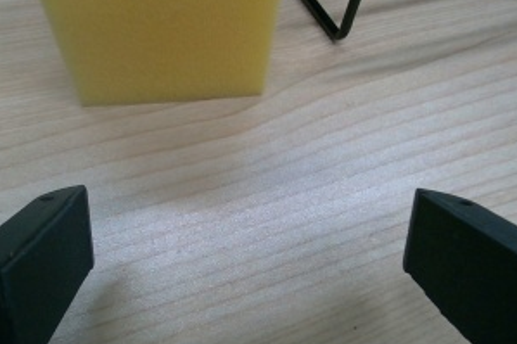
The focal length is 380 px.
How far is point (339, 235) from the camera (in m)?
0.12
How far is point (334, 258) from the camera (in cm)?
11.5
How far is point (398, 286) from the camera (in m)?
0.11
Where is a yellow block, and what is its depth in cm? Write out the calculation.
Position in the image: (163, 37)
Edges: (57, 39), (270, 39)
Size in pixels = 270 − 57 = 213 px
True size ≈ 6.7 cm
Depth = focal length × true size / size in pixels = 380 × 6.7 / 213 = 12.0 cm
